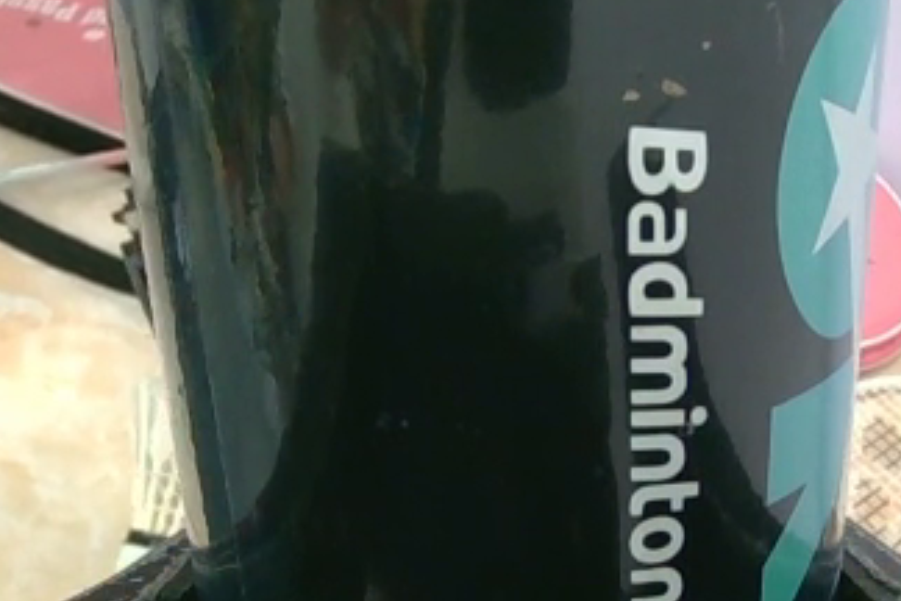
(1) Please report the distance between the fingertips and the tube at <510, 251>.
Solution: approximately 79 millimetres
